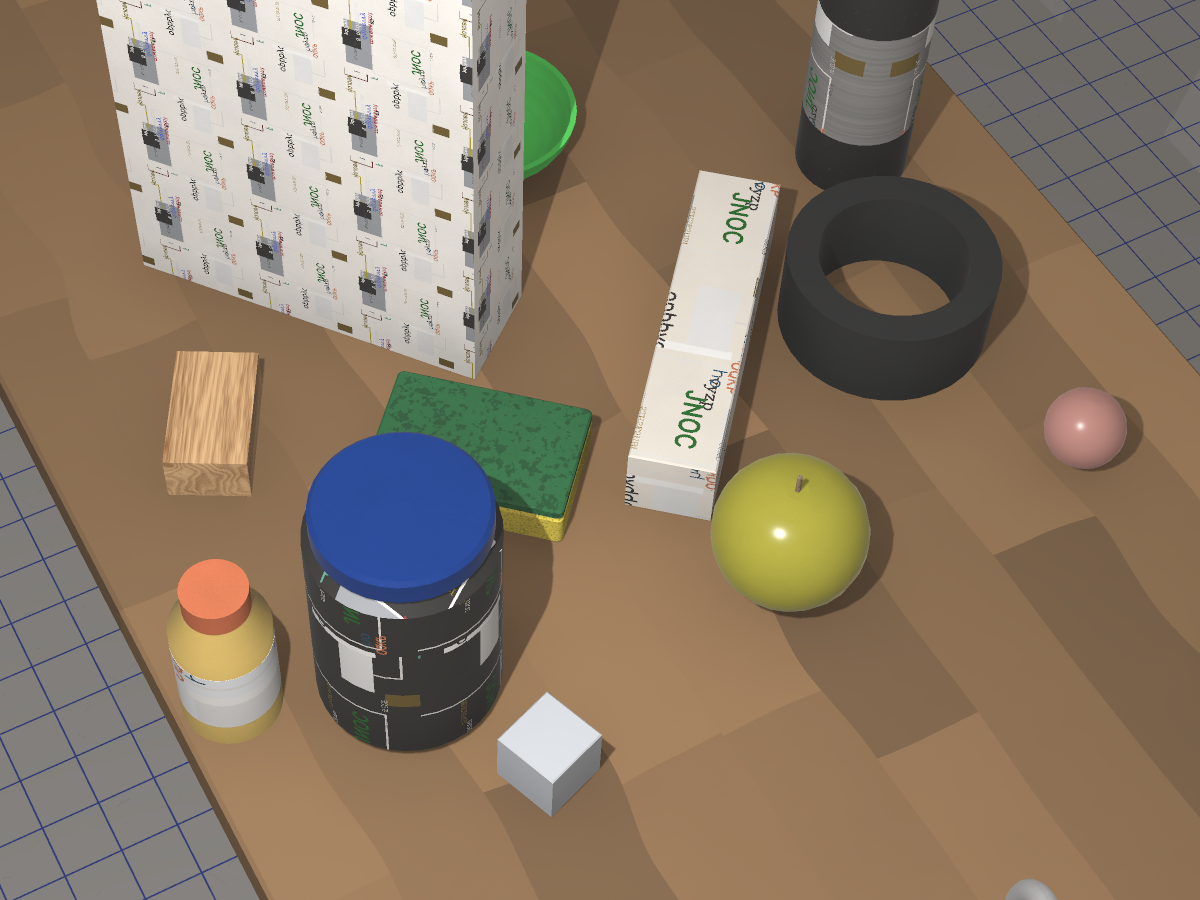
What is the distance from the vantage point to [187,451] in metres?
1.136

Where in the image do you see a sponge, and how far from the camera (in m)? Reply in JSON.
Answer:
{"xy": [504, 442], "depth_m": 1.146}

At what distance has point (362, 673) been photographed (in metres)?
1.022

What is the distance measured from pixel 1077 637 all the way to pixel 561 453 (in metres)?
0.257

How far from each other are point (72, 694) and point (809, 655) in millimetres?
1062

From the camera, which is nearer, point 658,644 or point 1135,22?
point 658,644

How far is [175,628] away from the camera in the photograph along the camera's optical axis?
1.026 metres

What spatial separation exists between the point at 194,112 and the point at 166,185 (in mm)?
64

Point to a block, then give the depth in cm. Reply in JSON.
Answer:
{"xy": [213, 424], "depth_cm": 114.6}

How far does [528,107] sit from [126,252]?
23.0cm

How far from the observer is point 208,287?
48.38 inches

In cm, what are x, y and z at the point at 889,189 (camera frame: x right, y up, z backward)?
(14.7, 13.2, -122.1)

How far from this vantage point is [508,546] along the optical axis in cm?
114.3

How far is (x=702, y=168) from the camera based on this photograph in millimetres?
1290

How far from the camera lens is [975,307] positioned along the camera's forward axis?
1178 millimetres

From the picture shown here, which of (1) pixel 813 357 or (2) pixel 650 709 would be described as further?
(1) pixel 813 357

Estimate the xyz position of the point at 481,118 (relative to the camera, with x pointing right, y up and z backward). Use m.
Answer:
(-0.052, 0.146, -1.060)

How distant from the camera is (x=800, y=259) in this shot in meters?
1.192

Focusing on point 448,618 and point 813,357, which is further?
point 813,357
